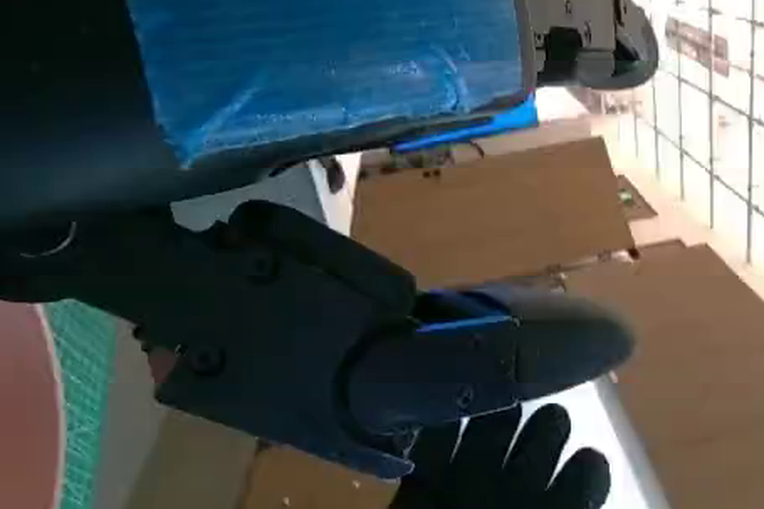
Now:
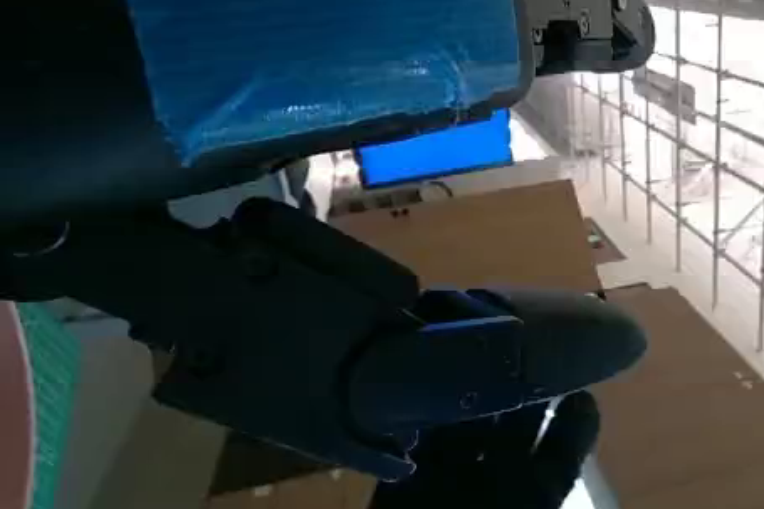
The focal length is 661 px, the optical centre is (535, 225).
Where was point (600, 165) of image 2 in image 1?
[632, 120]
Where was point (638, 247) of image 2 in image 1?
[671, 204]
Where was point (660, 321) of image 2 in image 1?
[692, 280]
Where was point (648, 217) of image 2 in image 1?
[681, 173]
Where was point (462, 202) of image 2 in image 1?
[492, 163]
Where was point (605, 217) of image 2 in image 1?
[637, 173]
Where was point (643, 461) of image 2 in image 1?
[675, 417]
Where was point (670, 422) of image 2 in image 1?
[702, 379]
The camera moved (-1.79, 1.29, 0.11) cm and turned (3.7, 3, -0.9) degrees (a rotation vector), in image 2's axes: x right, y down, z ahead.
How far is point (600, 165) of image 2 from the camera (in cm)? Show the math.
In image 1: (632, 120)
Lens distortion: small
With the camera's turn undone = (632, 120) rotated by (-3.7, -3, 0.9) degrees = (598, 165)
Shift in x = 598 - 600 = -2 px, too small to triangulate
Depth: about 516.4 cm
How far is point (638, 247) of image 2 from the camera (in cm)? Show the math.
In image 1: (671, 204)
Lens distortion: small
With the camera's turn undone = (671, 204) rotated by (-3.7, -3, 0.9) degrees = (635, 249)
Shift in x = 635 - 638 = -3 px, too small to triangulate
Depth: about 457.7 cm
